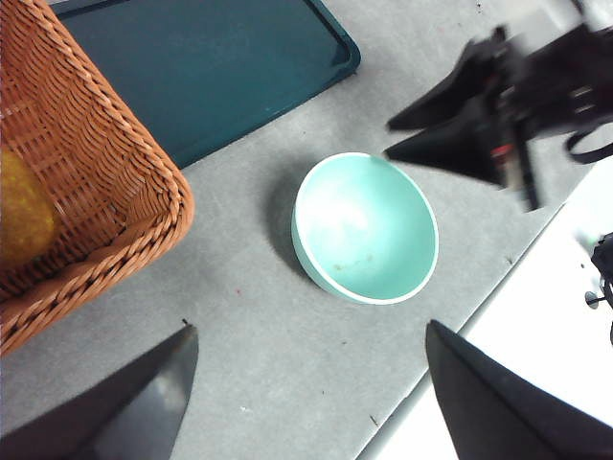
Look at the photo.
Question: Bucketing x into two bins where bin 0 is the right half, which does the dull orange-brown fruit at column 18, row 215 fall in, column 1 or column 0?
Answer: Column 1.

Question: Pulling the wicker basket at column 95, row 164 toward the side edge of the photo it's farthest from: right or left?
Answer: Right.

